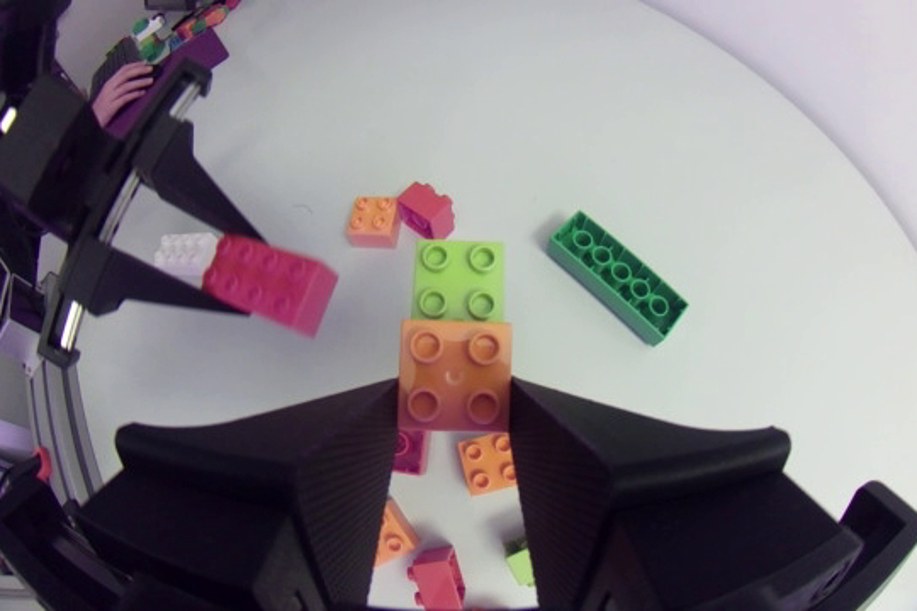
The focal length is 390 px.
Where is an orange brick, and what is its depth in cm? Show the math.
Position in the image: (457, 350)
Edge pixels: (399, 375), (510, 375)
Size in pixels = 510 - 399 = 111 px
True size ~ 3.2 cm
Distance from the camera = focal length * true size / size in pixels = 390 * 3.2 / 111 = 11.2 cm
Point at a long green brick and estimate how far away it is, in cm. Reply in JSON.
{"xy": [585, 248], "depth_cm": 23.2}
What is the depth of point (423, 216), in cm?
23.8
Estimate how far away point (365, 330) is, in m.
0.24
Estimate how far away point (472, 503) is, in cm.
19.5
